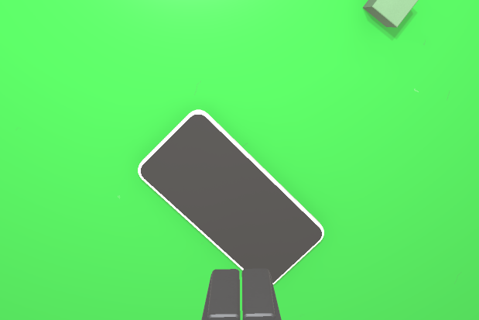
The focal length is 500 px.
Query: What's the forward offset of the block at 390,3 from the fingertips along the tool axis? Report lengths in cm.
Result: 20.5 cm
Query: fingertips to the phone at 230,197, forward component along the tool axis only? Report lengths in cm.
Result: 21.6 cm
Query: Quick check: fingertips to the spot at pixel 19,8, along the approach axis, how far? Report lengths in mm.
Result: 216 mm
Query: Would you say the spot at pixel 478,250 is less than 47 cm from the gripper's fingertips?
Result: yep
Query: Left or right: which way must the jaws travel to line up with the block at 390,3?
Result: right
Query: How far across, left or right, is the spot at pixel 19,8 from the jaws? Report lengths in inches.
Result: left: 5.9 in
